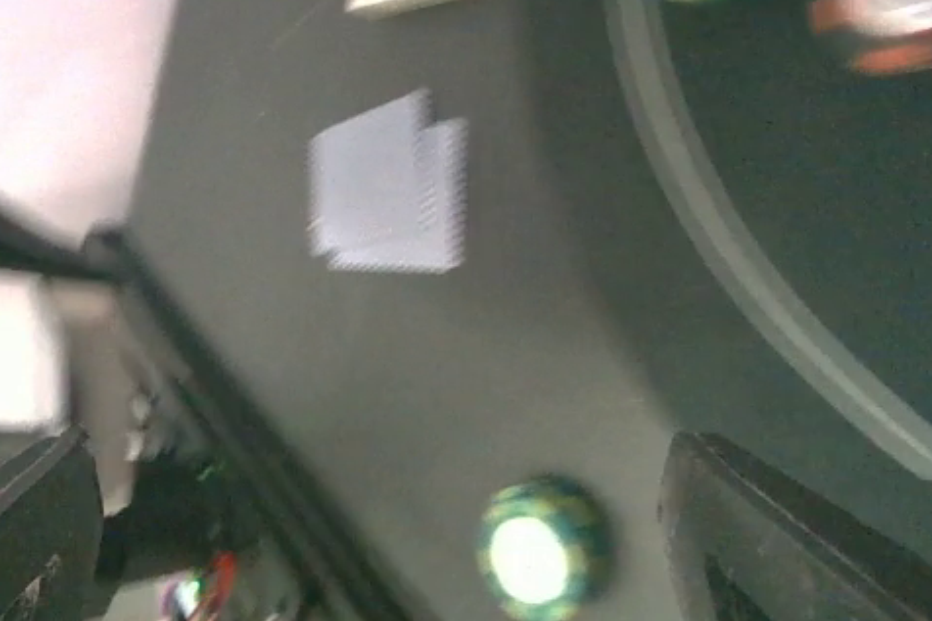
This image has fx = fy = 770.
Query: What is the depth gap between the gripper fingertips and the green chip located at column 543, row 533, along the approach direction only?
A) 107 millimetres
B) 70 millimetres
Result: A)
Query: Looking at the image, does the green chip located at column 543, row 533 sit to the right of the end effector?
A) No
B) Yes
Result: B)
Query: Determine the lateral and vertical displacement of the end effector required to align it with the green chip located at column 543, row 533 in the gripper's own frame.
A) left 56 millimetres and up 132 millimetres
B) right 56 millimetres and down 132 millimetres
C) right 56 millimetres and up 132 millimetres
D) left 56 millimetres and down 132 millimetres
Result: B)
